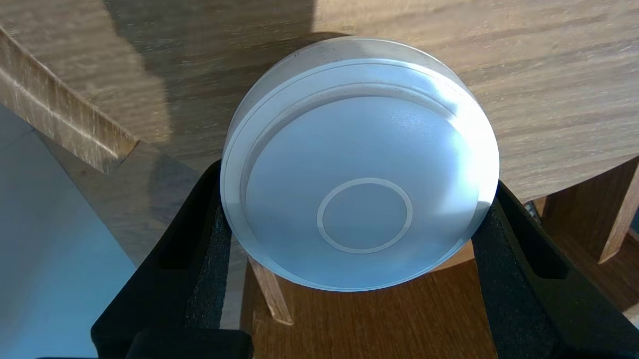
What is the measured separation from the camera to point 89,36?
0.417 feet

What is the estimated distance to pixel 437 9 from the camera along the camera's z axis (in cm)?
12.8

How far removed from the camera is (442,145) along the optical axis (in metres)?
0.089

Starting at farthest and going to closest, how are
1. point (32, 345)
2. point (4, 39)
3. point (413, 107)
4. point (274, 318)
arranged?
1. point (32, 345)
2. point (274, 318)
3. point (4, 39)
4. point (413, 107)

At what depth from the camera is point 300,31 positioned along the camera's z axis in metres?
0.126

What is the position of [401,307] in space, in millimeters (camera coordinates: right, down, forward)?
(77, 121, 322)

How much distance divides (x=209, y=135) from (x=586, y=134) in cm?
17.6

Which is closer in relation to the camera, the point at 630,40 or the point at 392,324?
the point at 630,40

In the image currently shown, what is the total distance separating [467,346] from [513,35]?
248mm

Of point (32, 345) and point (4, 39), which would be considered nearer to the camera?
point (4, 39)

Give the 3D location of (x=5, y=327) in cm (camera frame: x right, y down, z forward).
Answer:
(-53.0, 25.0, 58.0)

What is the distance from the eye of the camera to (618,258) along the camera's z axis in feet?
0.864

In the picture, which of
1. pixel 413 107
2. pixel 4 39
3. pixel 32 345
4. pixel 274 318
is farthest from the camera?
pixel 32 345

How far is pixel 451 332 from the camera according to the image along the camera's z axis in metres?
0.295

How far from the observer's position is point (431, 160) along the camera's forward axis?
9.1 centimetres

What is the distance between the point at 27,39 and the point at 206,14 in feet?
0.223

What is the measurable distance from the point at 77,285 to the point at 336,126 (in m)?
0.893

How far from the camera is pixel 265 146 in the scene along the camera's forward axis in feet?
0.290

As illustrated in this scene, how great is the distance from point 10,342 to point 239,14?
0.752 metres

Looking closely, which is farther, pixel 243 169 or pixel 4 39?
pixel 4 39

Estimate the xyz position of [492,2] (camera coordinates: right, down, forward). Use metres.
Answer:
(0.066, -0.068, 0.130)

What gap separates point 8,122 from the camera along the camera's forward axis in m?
0.703
